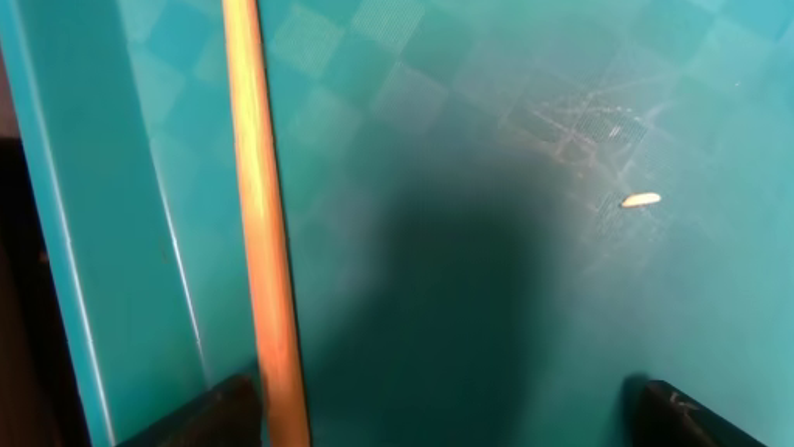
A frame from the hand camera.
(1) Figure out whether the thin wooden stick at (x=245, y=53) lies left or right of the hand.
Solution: Confirmed: left.
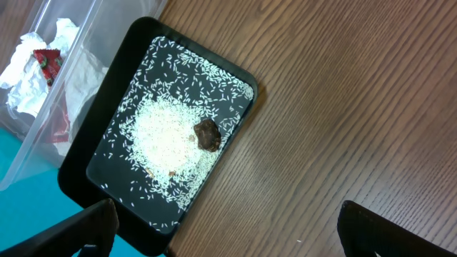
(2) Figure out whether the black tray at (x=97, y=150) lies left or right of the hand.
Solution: Confirmed: left.
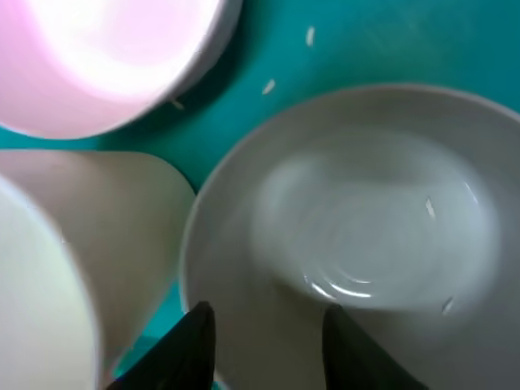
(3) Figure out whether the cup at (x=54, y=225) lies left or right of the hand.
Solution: Confirmed: left.
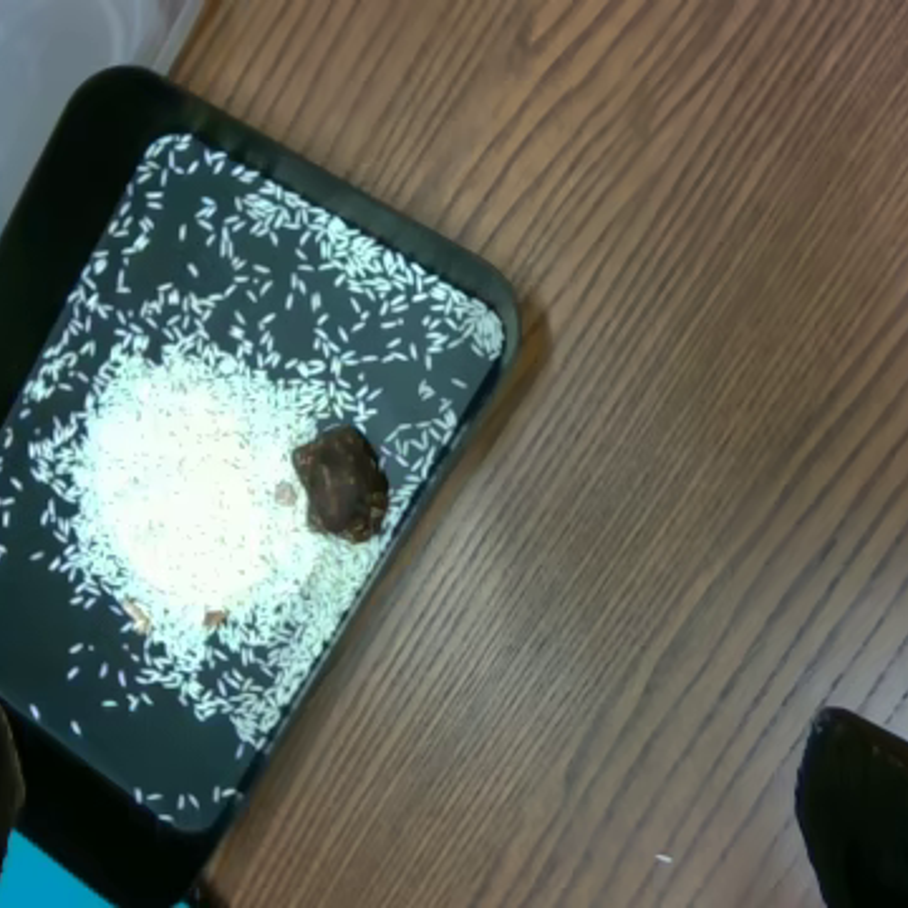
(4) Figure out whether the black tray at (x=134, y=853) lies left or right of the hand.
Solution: Confirmed: left.
